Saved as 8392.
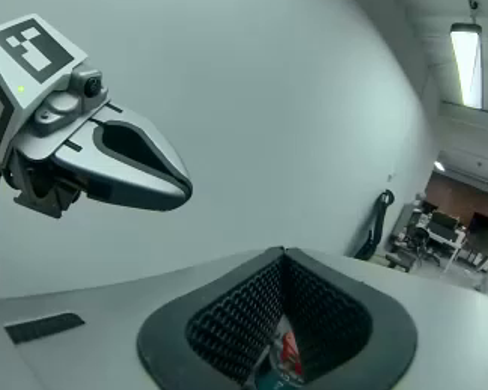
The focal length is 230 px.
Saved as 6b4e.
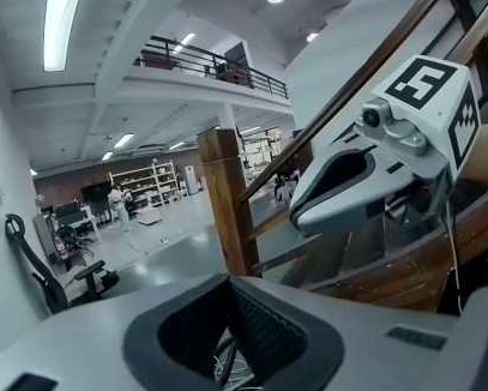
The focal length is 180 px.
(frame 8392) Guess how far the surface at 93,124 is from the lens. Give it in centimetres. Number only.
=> 17.8
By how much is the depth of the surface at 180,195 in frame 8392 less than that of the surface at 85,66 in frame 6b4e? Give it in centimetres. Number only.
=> 114.3
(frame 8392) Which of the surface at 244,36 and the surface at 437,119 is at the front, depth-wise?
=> surface at 244,36
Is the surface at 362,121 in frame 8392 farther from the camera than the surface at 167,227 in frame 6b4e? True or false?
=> false
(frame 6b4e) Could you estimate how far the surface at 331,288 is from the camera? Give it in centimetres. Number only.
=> 87.6
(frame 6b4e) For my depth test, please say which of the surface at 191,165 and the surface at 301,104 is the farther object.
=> surface at 191,165
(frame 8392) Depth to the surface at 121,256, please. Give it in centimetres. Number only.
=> 99.4
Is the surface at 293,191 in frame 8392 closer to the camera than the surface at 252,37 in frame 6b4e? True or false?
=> true
